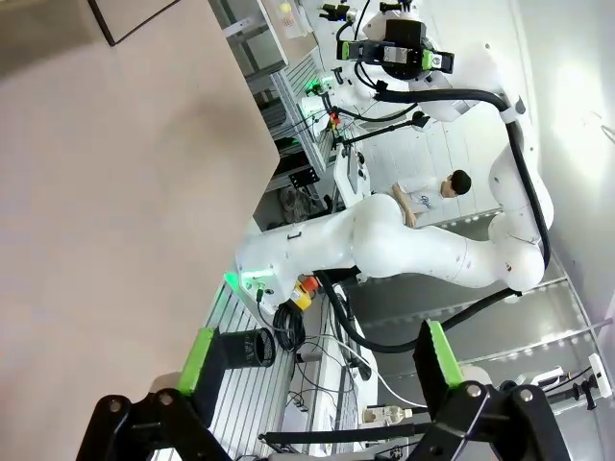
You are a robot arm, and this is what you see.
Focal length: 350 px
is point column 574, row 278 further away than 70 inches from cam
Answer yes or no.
yes
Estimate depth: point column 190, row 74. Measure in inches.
21.4 inches
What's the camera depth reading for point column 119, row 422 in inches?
3.1 inches
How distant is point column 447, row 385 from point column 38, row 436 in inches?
12.3 inches
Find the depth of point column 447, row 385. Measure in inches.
3.8 inches
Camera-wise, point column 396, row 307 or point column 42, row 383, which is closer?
point column 42, row 383
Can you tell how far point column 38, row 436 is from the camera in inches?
7.6 inches
